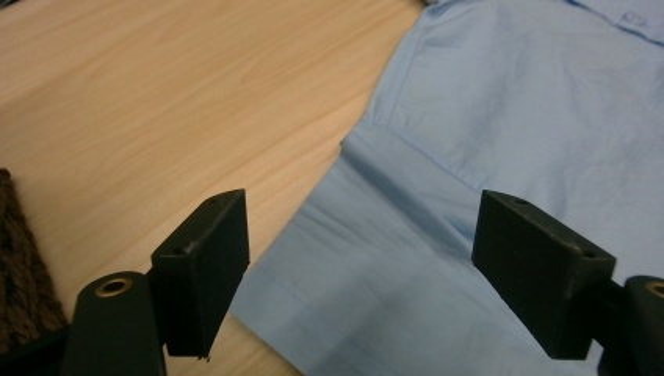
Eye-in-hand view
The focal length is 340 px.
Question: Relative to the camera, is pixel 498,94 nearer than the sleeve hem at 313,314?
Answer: no

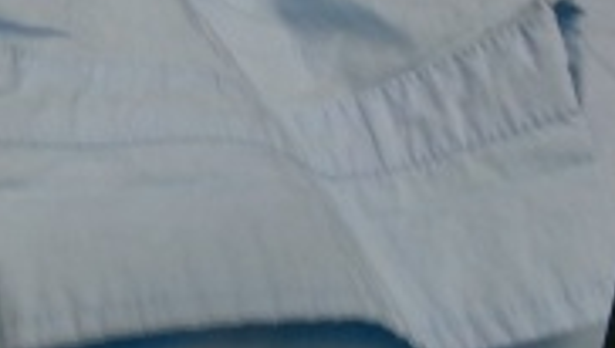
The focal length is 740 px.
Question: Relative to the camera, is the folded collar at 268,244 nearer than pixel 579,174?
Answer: yes

